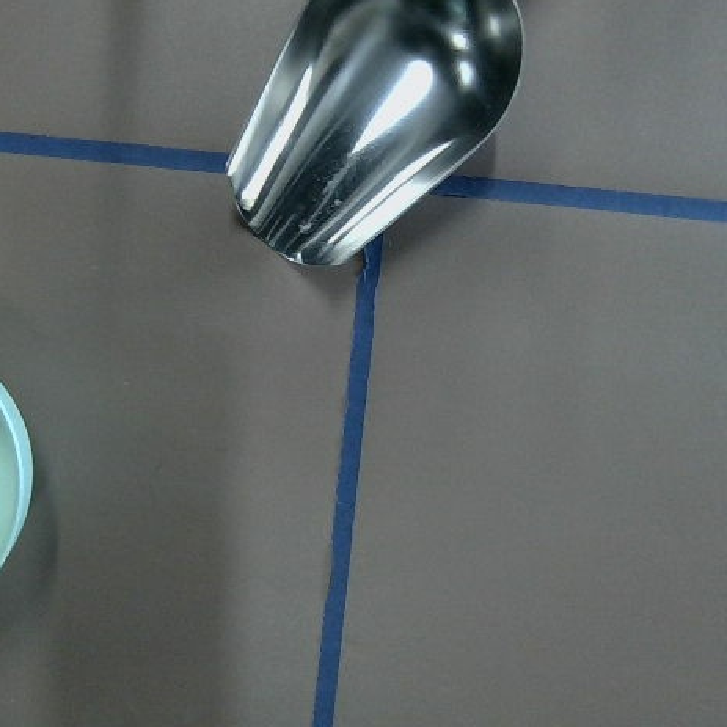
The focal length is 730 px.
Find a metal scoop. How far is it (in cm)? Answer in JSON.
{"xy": [379, 107], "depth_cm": 32.0}
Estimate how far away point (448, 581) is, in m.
0.36
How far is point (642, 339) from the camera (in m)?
0.35
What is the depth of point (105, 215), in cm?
35.3
